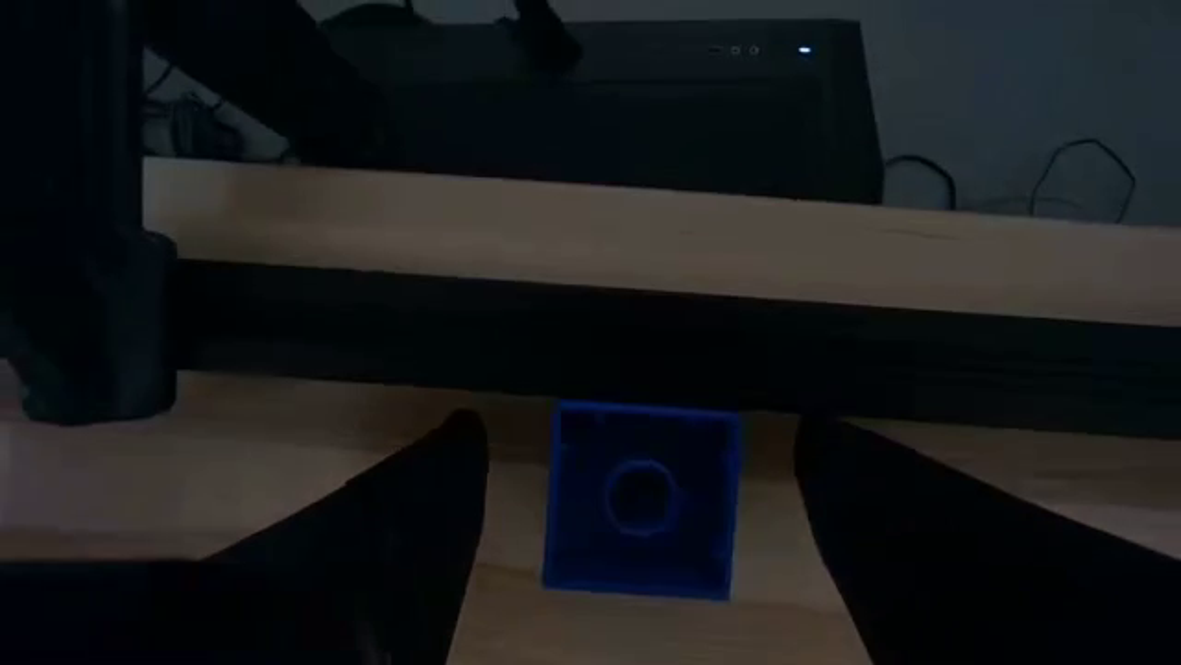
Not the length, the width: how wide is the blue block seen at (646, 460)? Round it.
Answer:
Approx. 3 cm
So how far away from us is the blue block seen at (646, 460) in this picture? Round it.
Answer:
Approx. 10 cm
